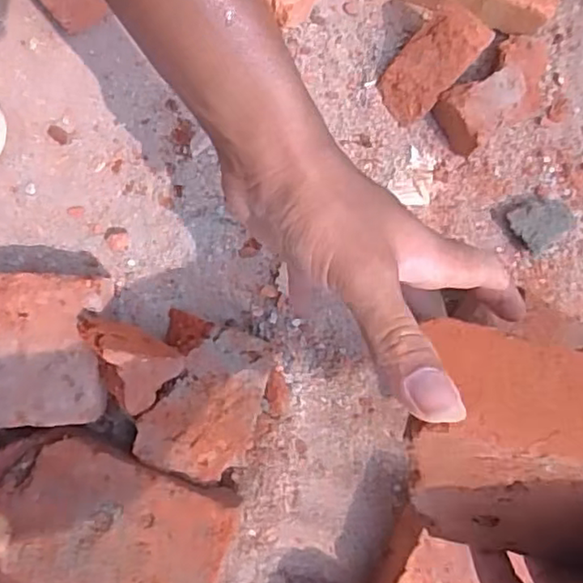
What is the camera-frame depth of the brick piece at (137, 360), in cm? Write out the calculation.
Edges: (79, 319), (163, 389)
Actual size parallel to the image plane ≈ 7.4 cm
Apparent size = √((163 − 79)² + (389 − 319)²) = 109 px
Focal length ≈ 630 px
Distance = focal length × actual size / apparent size = 630 × 7.4 / 109 = 42.8 cm
